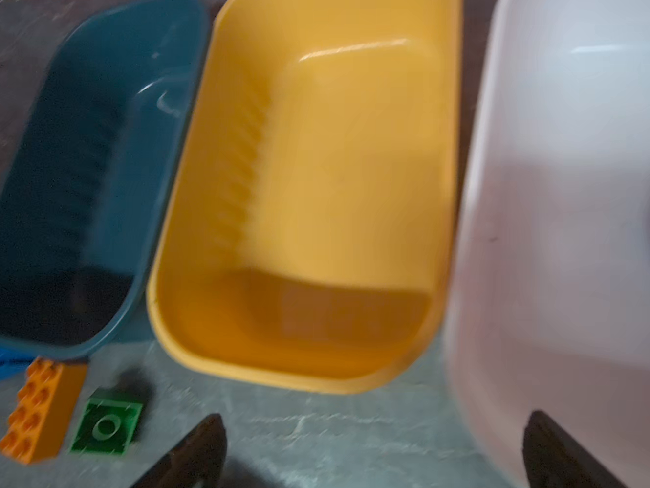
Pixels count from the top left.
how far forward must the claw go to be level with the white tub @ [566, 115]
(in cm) 15.6 cm
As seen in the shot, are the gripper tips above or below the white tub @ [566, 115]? below
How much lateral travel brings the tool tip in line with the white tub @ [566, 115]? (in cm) right by 12.6 cm
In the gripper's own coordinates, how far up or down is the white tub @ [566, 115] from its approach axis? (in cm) up by 6.4 cm
